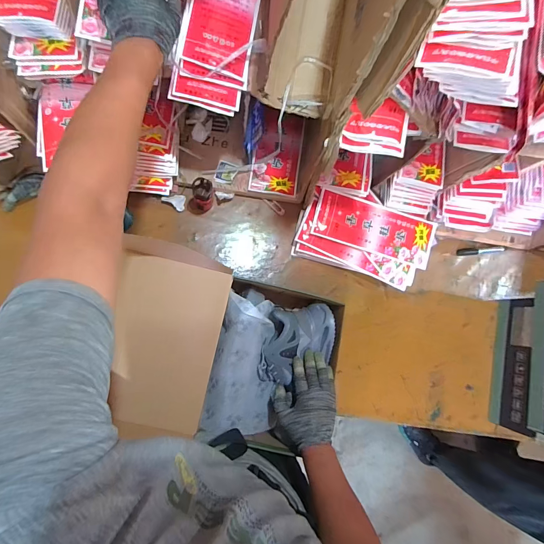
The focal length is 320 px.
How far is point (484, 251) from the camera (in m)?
0.860
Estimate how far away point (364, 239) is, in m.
0.785
